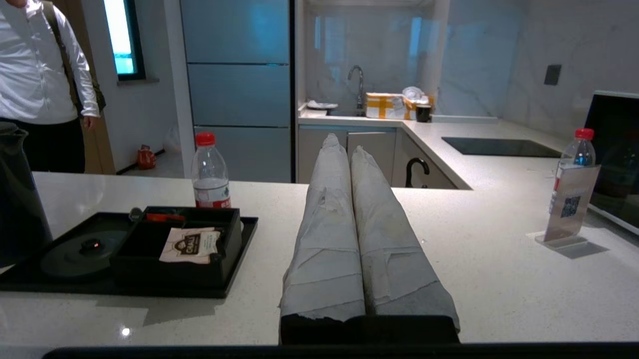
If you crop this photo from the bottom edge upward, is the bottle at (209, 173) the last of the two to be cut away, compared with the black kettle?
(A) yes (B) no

(A) yes

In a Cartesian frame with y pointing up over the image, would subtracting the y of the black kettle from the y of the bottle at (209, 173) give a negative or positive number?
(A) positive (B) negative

(A) positive

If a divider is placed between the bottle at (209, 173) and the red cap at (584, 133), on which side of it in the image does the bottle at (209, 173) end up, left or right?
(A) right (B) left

(B) left

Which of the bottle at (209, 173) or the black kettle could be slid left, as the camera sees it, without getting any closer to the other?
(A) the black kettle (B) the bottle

(A) the black kettle

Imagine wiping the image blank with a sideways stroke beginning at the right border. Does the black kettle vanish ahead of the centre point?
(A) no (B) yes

(A) no

